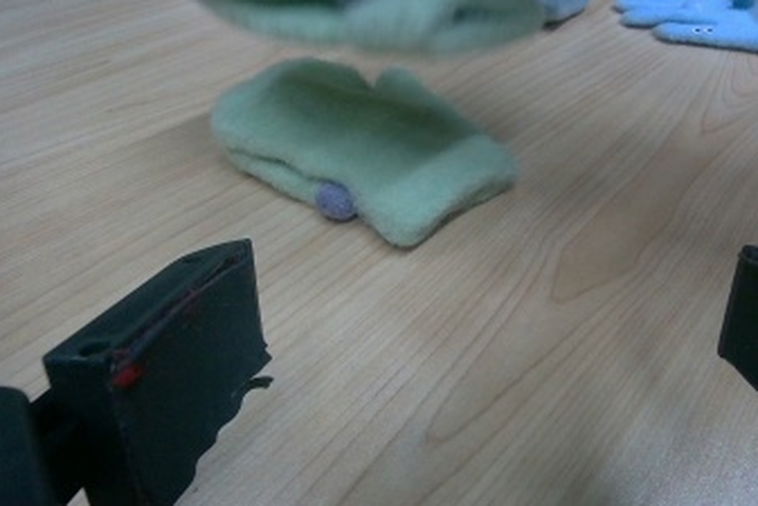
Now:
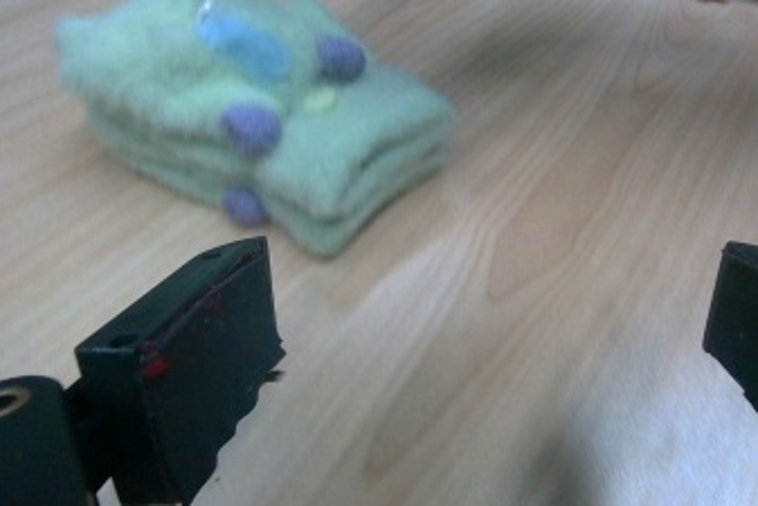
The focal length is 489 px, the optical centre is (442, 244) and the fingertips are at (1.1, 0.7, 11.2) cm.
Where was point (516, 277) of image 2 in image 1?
[580, 283]
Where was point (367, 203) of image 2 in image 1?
[444, 214]
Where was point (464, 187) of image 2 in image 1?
[533, 204]
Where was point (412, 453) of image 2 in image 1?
[472, 428]
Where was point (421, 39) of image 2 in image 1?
[497, 82]
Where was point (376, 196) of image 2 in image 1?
[452, 209]
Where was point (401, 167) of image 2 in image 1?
[476, 193]
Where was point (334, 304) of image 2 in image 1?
[406, 293]
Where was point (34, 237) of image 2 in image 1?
[155, 219]
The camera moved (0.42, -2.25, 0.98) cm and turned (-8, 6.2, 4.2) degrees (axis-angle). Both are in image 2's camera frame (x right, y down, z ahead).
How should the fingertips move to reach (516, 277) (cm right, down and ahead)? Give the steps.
Same point in image 1: (580, 283)
Lens distortion: small
Corrected for the turn = (580, 283) rotated by (8, -6.2, -4.2) degrees = (524, 206)
Parallax in y = 206 - 277 = -71 px
Pixels from centre = 206 - 244 = -38 px
Depth = (focal length * move down - pixels from centre * move ahead) / parallax = (489 * (-2.25) - (-38) * 0.98) / (-71) = (-1100.25 - (-37.24)) / (-71) = -1063.01 / (-71) = 15.0 cm
Right of the camera = (x - centre x) * depth / focal length = (516 - 442) * 15.0 / 489 = 2.3 cm
Down from the camera = (y - centre y) * depth / focal length = (277 - 244) * 15.0 / 489 = 1.0 cm
From the fingertips = (right, down, depth) - fingertips = (2.3, 1.0, 15.0) - (1.1, 0.7, 11.2) = (1.2, 0.3, 3.8) cm
Would the fingertips close on that exact spot? no
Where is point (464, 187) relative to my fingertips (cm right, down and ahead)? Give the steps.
Same point in image 1: (533, 204)
Lens distortion: small
Corrected for the turn = (533, 204) rotated by (8, -6.2, -4.2) degrees = (475, 130)
Parallax in y = 130 - 187 = -57 px
Pixels from centre = 130 - 244 = -114 px
Depth = (focal length * move down - pixels from centre * move ahead) / parallax = (489 * (-2.25) - (-114) * 0.98) / (-57) = (-1100.25 - (-111.72)) / (-57) = -988.53 / (-57) = 17.3 cm
Right of the camera = (x - centre x) * depth / focal length = (464 - 442) * 17.3 / 489 = 0.8 cm
Down from the camera = (y - centre y) * depth / focal length = (187 - 244) * 17.3 / 489 = -2.0 cm
From the fingertips = (right, down, depth) - fingertips = (0.8, -2.0, 17.3) - (1.1, 0.7, 11.2) = (-0.3, -2.7, 6.1) cm
Would the fingertips close on that exact spot? no
